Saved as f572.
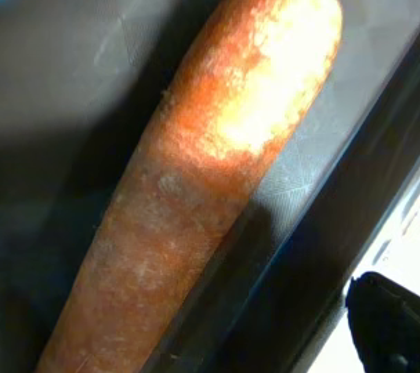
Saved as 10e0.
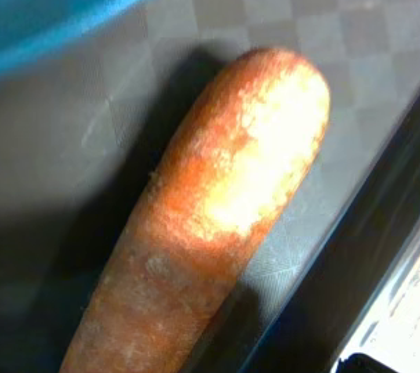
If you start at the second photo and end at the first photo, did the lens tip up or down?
Down.
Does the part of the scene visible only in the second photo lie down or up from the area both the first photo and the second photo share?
Up.
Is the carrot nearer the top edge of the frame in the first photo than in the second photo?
Yes.
